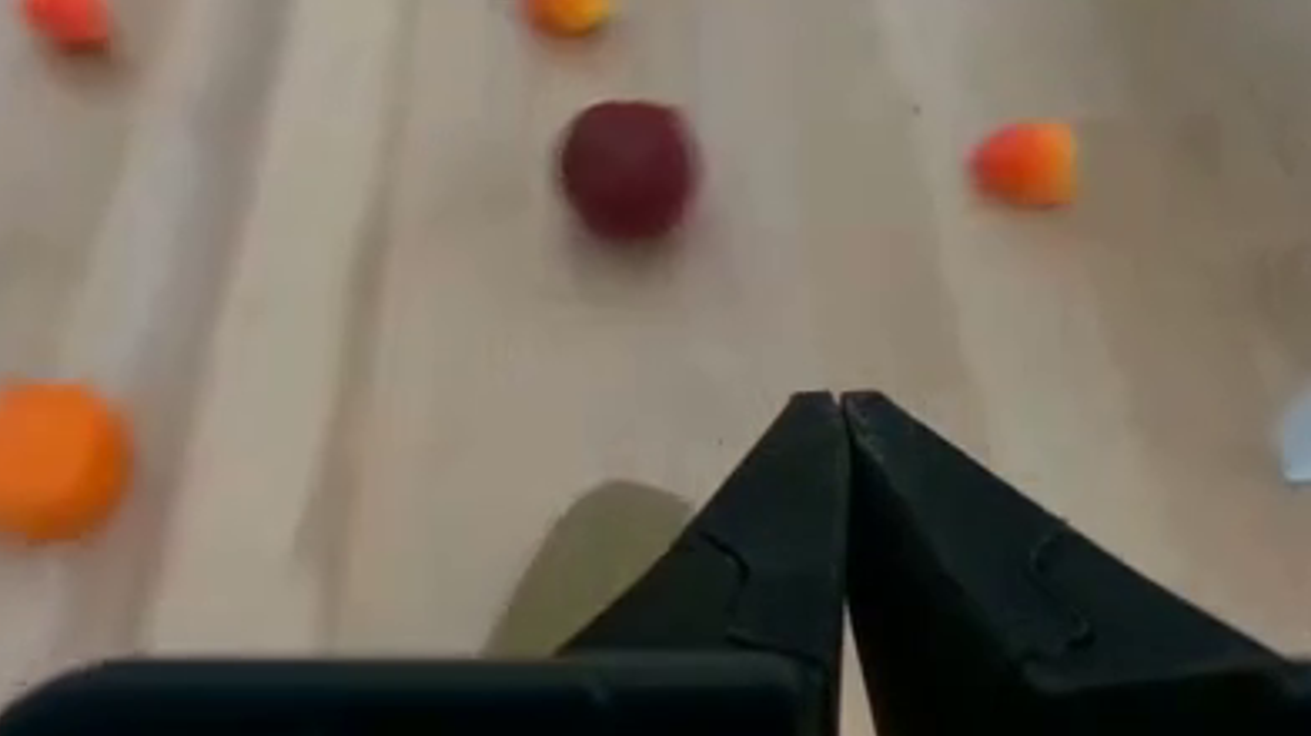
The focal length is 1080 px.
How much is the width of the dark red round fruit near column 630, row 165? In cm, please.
About 4 centimetres.
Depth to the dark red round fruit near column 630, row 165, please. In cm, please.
About 34 centimetres.
